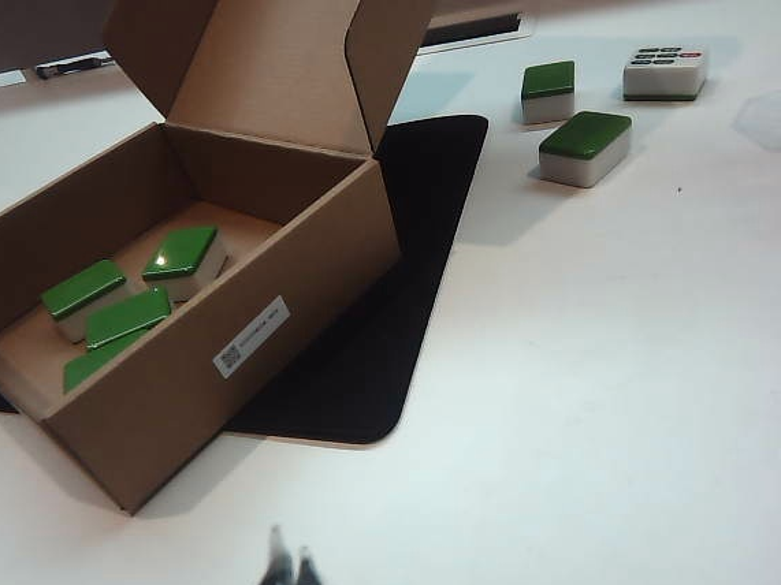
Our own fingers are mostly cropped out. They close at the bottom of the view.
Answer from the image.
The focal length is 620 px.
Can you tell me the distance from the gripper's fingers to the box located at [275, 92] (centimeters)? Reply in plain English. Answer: The box located at [275, 92] is 32.8 centimeters away.
